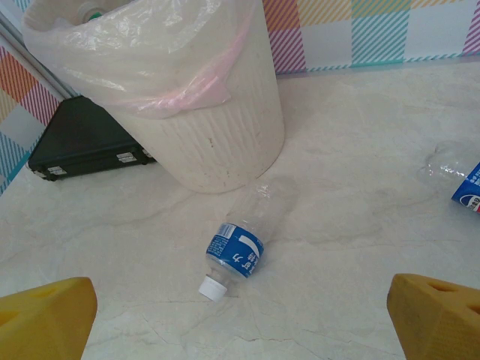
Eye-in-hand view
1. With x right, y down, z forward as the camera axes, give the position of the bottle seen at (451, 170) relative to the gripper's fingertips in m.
(0.241, -0.047, 0.237)
